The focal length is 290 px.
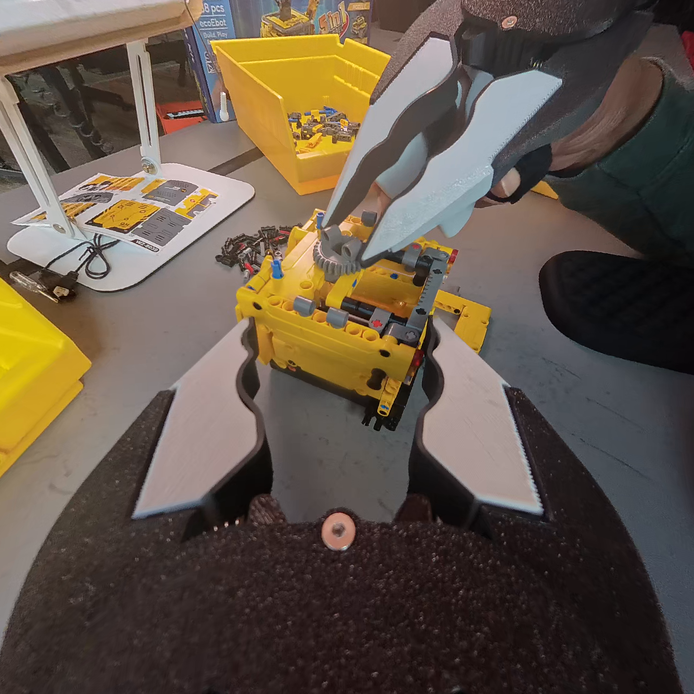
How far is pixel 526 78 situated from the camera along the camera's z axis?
0.119 m

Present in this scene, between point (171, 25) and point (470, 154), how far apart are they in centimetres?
33.4

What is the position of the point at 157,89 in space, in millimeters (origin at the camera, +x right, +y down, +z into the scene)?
(-1424, -1937, 2187)

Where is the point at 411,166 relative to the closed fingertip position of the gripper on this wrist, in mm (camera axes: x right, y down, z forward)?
(37, -89, 15)

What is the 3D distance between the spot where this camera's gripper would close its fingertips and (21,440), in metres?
0.209

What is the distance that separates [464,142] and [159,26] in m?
0.319

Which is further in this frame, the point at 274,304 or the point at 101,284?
the point at 101,284

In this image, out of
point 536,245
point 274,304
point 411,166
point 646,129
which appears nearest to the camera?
point 274,304

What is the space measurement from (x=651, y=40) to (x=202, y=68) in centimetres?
117.9

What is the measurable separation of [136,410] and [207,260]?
0.163 metres

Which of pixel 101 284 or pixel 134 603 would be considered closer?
pixel 134 603

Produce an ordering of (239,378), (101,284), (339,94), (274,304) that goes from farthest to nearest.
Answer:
1. (339,94)
2. (101,284)
3. (274,304)
4. (239,378)

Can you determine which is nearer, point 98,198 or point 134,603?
point 134,603

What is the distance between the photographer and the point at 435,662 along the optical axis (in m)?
0.039

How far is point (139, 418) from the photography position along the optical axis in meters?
0.079

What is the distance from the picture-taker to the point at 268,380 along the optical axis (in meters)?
0.221

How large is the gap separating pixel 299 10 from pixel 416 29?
505 millimetres

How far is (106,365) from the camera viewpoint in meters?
0.223

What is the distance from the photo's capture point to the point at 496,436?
0.245 ft

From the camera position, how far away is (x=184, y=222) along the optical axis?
0.327m

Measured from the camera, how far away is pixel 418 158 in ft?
0.545

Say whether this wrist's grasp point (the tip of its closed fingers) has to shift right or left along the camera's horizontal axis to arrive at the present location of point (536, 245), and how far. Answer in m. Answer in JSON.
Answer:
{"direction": "right", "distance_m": 0.217}

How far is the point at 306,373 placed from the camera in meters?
0.191

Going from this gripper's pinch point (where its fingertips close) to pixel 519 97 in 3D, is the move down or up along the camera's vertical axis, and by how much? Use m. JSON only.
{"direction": "up", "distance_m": 0.087}

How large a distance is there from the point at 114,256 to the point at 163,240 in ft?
0.153

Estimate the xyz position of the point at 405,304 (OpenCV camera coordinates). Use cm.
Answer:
(3.5, -2.5, 17.4)

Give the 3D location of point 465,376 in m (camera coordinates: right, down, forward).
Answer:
(0.039, 0.010, 0.095)
